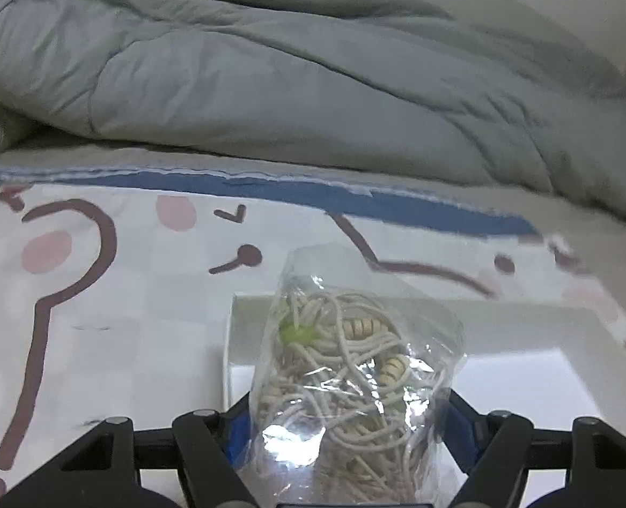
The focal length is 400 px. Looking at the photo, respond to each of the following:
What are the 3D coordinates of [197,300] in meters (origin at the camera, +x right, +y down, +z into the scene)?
(-0.072, 0.028, 0.243)

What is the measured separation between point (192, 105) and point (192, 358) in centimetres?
33.5

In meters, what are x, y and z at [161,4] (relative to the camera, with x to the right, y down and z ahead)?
(-0.240, -0.389, 0.496)

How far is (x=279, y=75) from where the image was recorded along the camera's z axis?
1.553 feet

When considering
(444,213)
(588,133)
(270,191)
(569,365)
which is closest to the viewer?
(569,365)

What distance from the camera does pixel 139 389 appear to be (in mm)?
188

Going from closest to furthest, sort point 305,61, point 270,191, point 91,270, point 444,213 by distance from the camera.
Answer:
point 91,270, point 270,191, point 444,213, point 305,61

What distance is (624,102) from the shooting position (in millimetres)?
822

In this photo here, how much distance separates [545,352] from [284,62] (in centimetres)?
45.0

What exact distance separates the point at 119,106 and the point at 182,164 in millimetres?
115

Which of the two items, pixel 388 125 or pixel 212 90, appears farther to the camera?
pixel 388 125

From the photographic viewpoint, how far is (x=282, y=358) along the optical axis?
132mm

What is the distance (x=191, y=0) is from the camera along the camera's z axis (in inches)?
20.43

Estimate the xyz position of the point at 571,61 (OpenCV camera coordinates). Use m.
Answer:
(0.649, -0.532, 0.800)

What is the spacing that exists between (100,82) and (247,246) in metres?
0.32

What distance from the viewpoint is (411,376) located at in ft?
0.42

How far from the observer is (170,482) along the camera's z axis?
0.15 meters

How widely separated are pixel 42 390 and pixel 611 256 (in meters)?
0.70

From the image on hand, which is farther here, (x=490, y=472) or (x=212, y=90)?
(x=212, y=90)

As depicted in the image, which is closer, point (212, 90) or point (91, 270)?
point (91, 270)

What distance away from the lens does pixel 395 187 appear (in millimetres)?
456

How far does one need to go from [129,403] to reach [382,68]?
512 mm

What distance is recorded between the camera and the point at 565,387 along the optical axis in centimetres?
24.7
